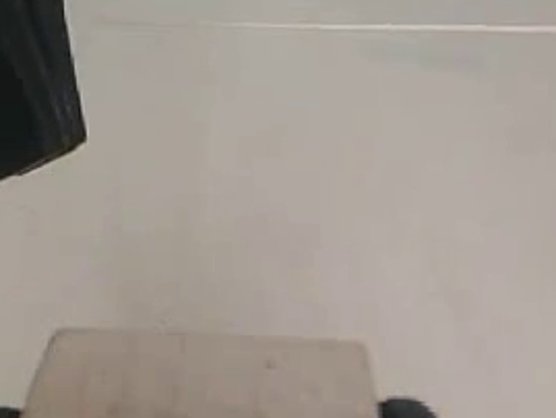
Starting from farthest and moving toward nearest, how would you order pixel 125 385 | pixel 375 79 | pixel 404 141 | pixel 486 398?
pixel 375 79 > pixel 404 141 > pixel 486 398 > pixel 125 385

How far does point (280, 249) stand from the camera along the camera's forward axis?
533 mm

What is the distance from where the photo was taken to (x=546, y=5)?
83.0 cm

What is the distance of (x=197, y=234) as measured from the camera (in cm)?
53.7

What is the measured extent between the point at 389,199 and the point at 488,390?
150mm

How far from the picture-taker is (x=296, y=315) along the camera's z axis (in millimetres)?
491

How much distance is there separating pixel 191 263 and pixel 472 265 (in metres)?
0.14

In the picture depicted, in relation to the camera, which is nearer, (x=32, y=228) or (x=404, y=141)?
(x=32, y=228)

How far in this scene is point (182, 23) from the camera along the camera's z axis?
29.83 inches

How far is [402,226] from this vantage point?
56.0 cm

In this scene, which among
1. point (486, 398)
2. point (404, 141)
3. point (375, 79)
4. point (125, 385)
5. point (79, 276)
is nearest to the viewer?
point (125, 385)

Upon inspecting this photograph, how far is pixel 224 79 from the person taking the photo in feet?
2.25

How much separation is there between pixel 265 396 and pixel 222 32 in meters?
0.67

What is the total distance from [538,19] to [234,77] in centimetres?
25.9

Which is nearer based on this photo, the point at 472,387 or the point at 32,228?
the point at 472,387

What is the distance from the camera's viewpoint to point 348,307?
1.636 feet

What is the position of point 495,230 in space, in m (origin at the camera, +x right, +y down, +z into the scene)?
(0.116, 0.012, 0.564)

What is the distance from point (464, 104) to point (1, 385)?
37.6cm

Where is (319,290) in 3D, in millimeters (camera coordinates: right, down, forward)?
(20, 40, 507)

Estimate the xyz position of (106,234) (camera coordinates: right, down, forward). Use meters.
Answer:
(-0.090, 0.014, 0.530)

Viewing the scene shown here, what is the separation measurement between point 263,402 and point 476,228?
1.554 ft

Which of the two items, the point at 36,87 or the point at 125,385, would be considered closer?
the point at 125,385

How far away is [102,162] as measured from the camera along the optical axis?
589 mm
